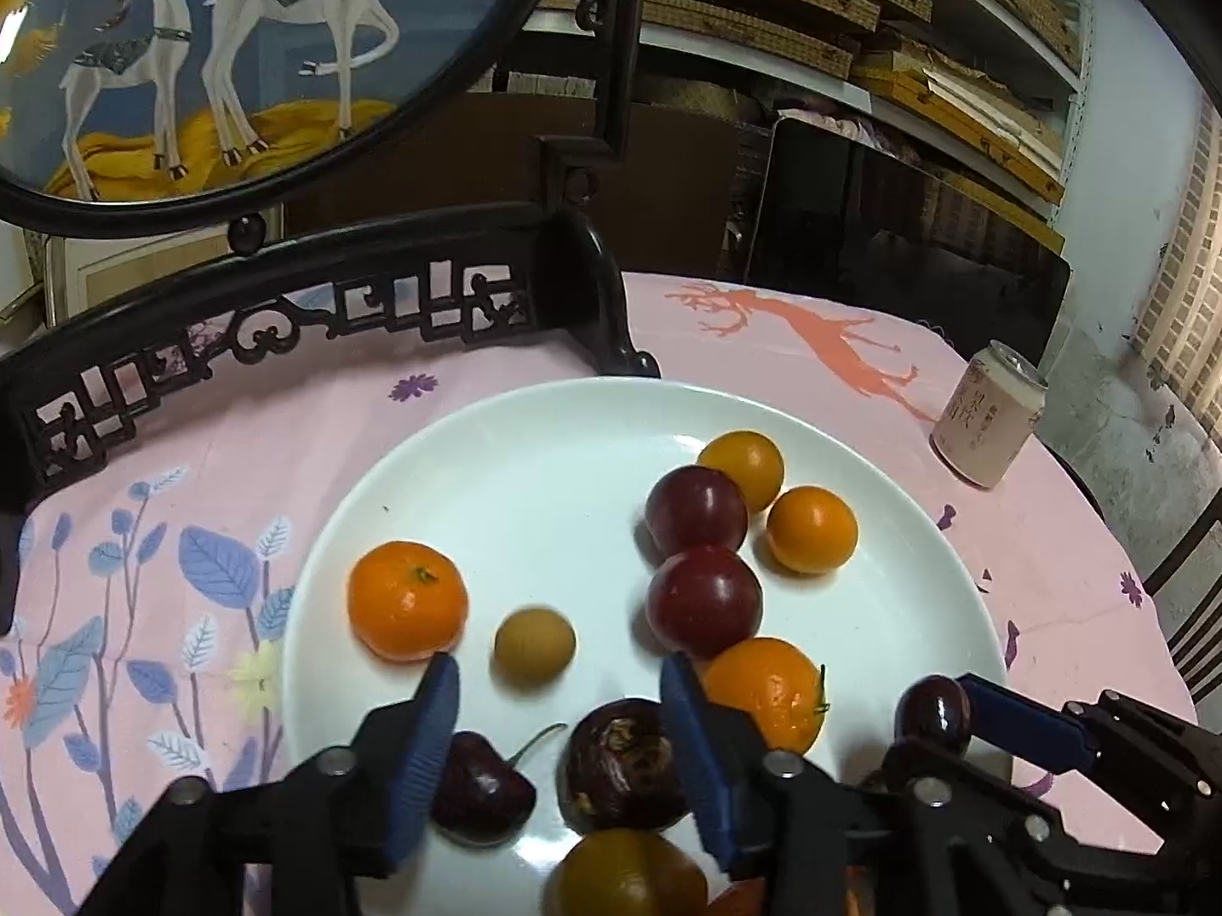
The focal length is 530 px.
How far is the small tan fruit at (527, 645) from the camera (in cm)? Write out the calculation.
Physical size ≈ 2.4 cm
Edges: (501, 624), (562, 674)
Size in the image = √((562 − 501)² + (674 − 624)²) = 79 px
Depth = focal length × physical size / size in the image = 530 × 2.4 / 79 = 16.1 cm
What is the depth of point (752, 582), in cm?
16.0
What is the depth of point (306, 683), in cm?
12.9
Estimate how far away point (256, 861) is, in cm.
6.1
